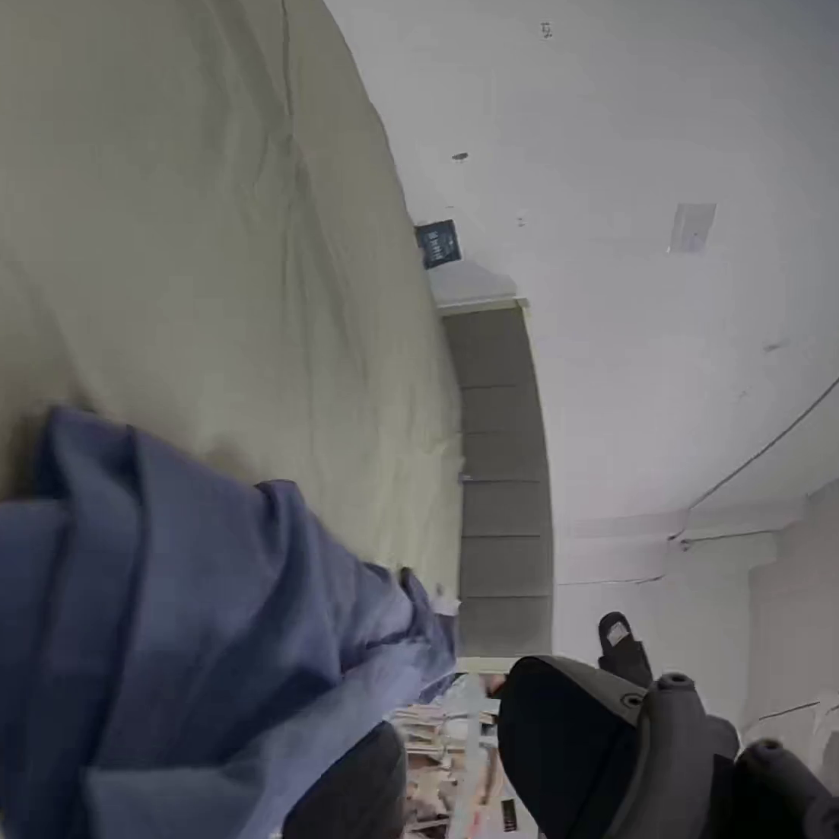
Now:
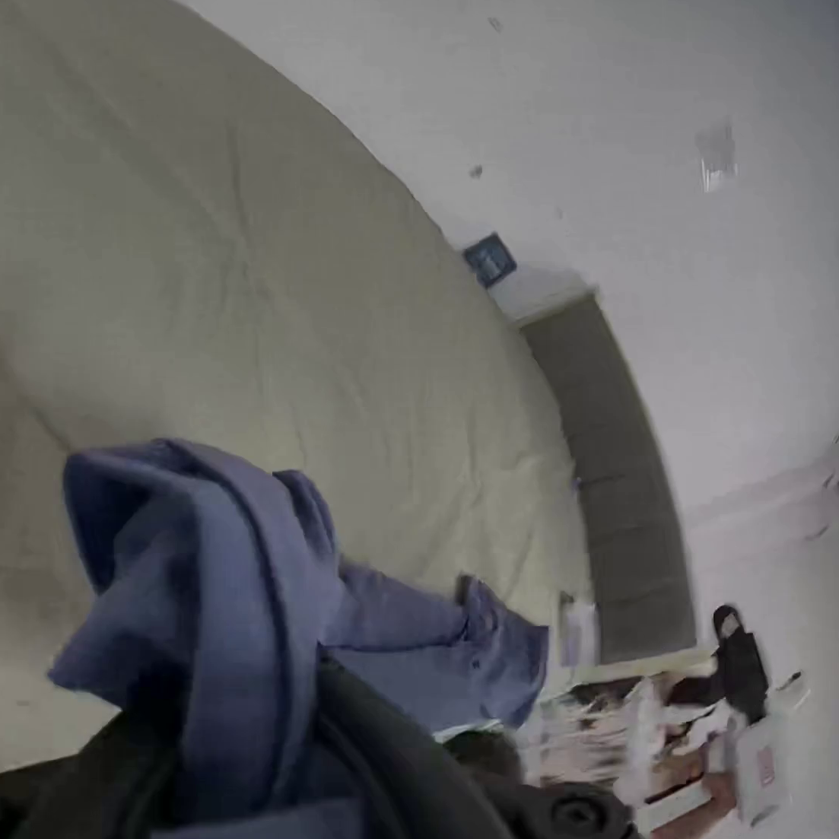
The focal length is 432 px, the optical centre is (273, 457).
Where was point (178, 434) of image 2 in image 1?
[196, 317]
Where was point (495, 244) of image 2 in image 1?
[447, 230]
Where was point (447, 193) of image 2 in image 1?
[424, 166]
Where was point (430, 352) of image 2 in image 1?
[395, 313]
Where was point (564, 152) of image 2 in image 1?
[553, 174]
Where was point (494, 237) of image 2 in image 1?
[449, 224]
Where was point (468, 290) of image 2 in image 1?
[417, 265]
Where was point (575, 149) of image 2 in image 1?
[564, 176]
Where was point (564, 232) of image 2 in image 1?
[517, 243]
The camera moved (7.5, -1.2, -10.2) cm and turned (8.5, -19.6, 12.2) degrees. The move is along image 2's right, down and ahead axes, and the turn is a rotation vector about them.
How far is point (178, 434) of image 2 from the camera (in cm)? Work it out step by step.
Same point in image 1: (196, 317)
Lens distortion: small
Corrected for the turn = (196, 317) rotated by (-8.5, 19.6, -12.2) degrees = (324, 389)
Shift in x = 324 - 178 = 146 px
Pixels from centre = 324 - 273 = 51 px
Depth = (focal length × move right - pixels from centre × move ahead) / shift = (432 × 7.5 - 51 × (-10.2)) / 146 = (3240 - (-520.2)) / 146 = 3760.2 / 146 = 25.8 cm
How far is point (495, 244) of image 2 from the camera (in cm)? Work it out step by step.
Same point in image 1: (447, 230)
Lens distortion: too large to triangulate
Estimated depth ≈ 111.0 cm
